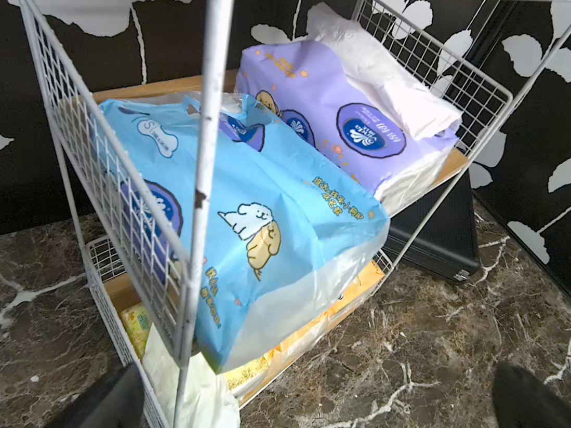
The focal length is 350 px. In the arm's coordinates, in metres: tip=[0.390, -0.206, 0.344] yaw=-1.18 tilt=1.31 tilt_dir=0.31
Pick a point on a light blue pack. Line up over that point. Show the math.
Light blue pack: at (296, 223)
Going straight down, the gripper lands: below the picture
Gap right in the picture ≈ -0.007 m
Gap up in the picture ≈ 0.070 m
Picture right, in the arm's axes = (cos(yaw), sin(yaw)) = (cos(-1.18), sin(-1.18)) = (0.381, -0.925)
Picture up, in the arm's axes = (-sin(yaw), cos(yaw)) = (0.925, 0.381)
Move = gap right × picture right + gap up × picture up = -0.007 × (0.381, -0.925) + 0.070 × (0.925, 0.381) = (0.062, 0.033) m
New position = tip + move = (0.390, -0.206) + (0.062, 0.033) = (0.452, -0.173) m
Distance to move = √(0.062² + 0.033²) = 0.070 m
Already lined up (within 0.02 m)? 0.070 ≥ 0.02, so no
